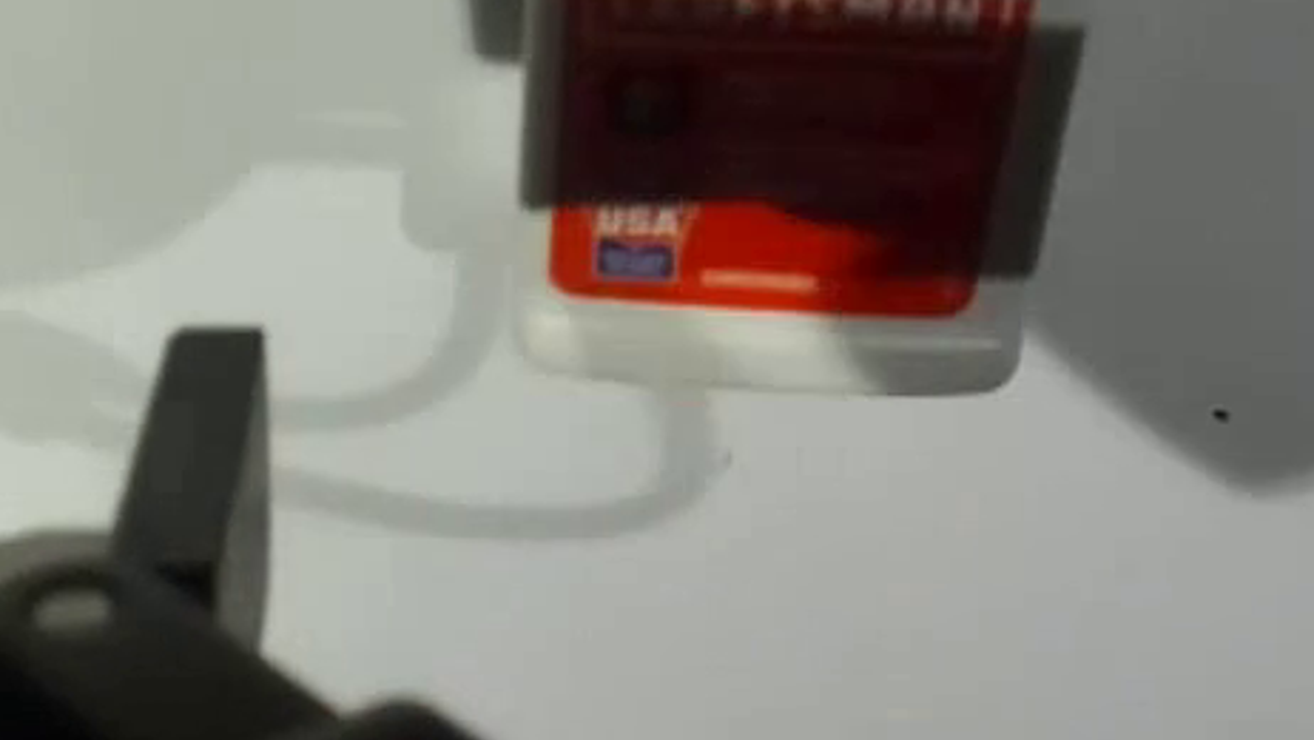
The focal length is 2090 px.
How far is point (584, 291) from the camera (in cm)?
22.3
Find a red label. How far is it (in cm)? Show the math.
Location: (780, 101)
Opposite edges: (556, 112), (1010, 137)
Size in the image = sqrt((1010 - 556)^2 + (137 - 112)^2) = 455 px
Physical size ≈ 4.5 cm
Depth = focal length * physical size / size in the image = 2090 * 4.5 / 455 = 20.7 cm
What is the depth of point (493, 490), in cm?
28.7
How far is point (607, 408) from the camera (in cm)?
27.8
